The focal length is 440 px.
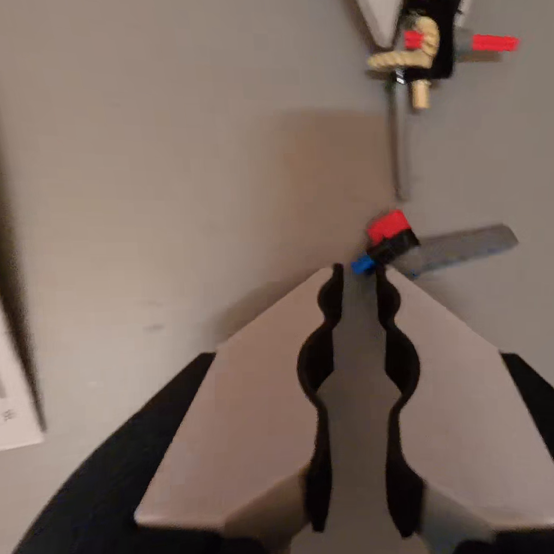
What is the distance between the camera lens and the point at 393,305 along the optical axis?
0.12 meters

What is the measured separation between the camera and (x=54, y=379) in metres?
0.16

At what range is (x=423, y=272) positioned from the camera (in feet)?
0.55

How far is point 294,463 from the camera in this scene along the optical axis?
70 mm

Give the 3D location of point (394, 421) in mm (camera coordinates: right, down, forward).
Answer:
(22, 27, 76)

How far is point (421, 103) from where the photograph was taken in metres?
0.15

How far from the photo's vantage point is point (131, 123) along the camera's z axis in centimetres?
16.0

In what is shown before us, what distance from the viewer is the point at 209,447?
0.250 feet

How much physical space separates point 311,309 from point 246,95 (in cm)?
9.0

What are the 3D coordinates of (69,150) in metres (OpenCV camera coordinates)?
(-0.061, -0.038, 0.158)

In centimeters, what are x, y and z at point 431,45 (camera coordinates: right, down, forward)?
(5.3, -7.6, 14.5)

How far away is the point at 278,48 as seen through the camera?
0.541 ft

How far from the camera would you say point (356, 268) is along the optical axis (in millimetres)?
162
